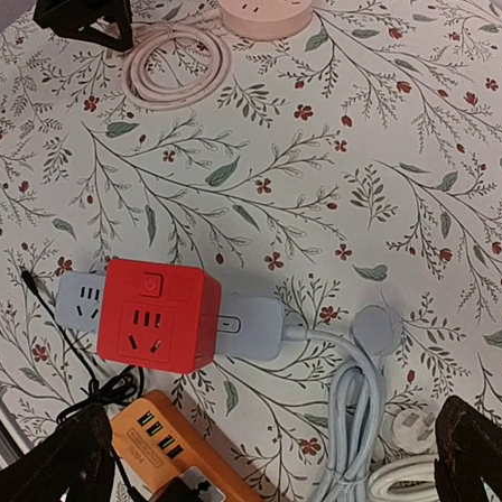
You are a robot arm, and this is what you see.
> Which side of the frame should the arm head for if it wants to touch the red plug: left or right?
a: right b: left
b
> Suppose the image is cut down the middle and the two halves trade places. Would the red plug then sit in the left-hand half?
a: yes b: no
b
